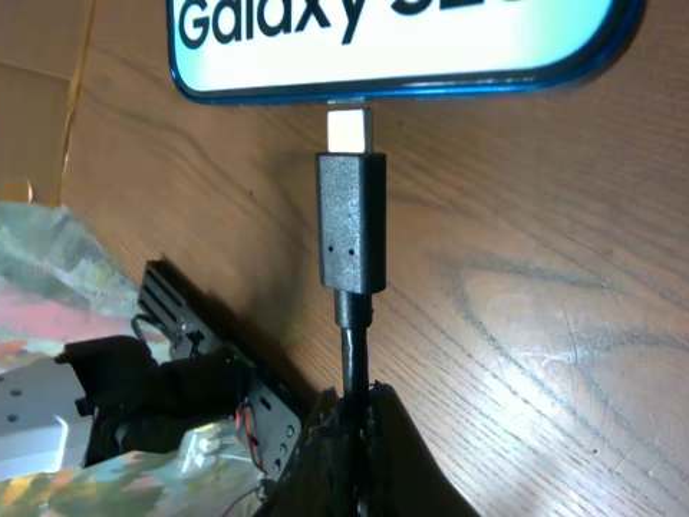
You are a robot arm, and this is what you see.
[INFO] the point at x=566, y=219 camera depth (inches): 10.7
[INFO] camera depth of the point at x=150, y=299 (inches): 21.2
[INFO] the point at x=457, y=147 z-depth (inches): 12.4
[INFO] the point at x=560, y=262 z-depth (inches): 10.8
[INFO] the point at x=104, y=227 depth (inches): 26.0
